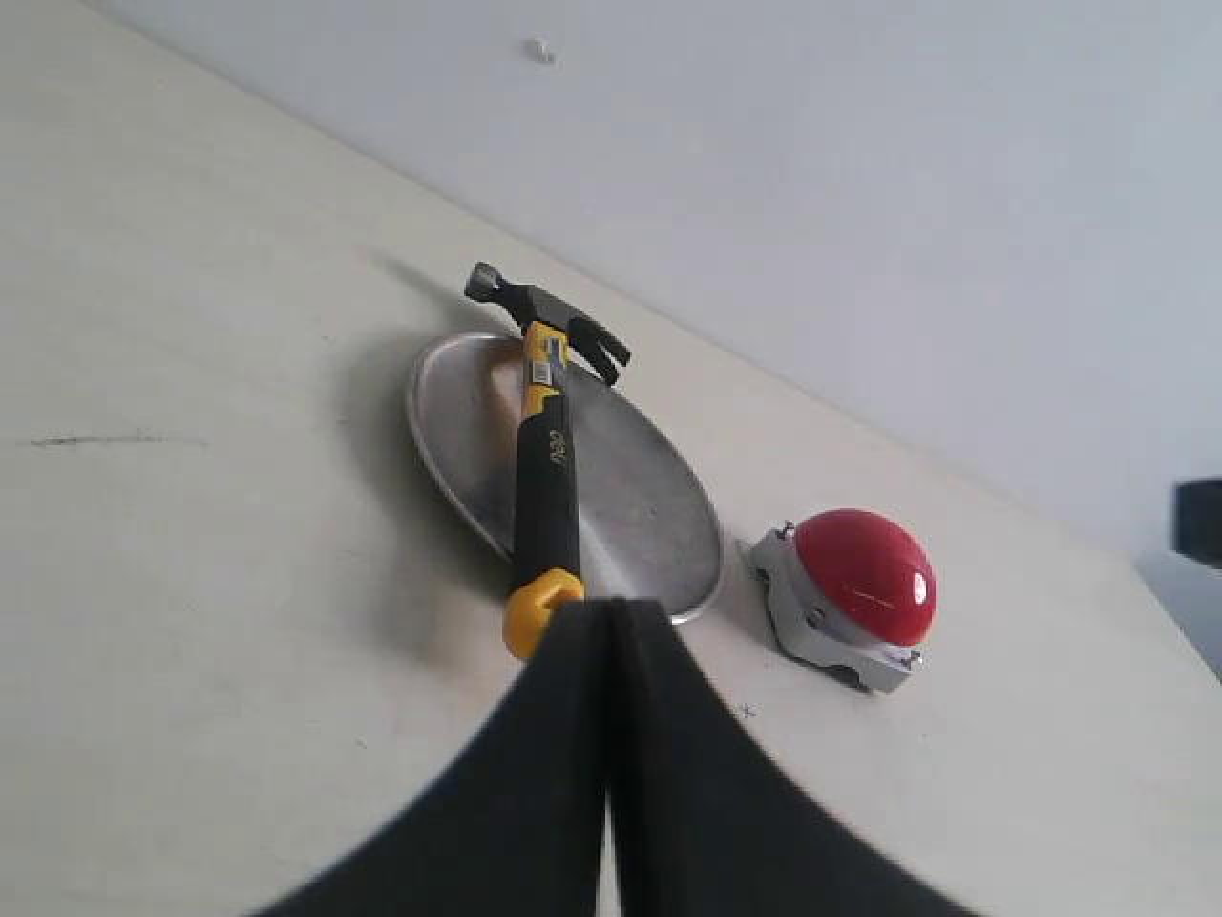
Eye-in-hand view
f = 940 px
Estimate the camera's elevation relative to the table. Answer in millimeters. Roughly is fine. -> about 271mm
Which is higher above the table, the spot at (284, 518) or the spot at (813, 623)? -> the spot at (813, 623)
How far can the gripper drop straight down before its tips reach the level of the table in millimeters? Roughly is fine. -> about 195mm
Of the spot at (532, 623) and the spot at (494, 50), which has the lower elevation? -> the spot at (532, 623)
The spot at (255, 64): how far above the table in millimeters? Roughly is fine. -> about 16mm
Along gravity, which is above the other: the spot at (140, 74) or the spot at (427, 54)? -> the spot at (427, 54)
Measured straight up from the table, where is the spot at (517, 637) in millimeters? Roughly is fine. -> about 33mm
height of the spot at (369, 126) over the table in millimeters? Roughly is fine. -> about 17mm
